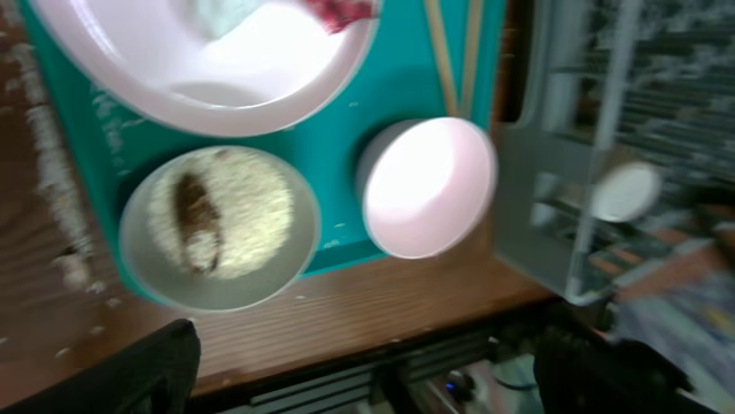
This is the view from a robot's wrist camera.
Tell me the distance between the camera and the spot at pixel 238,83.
24.5 cm

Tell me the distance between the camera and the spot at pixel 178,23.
21.9 cm

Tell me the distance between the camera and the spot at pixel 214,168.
25.6 cm

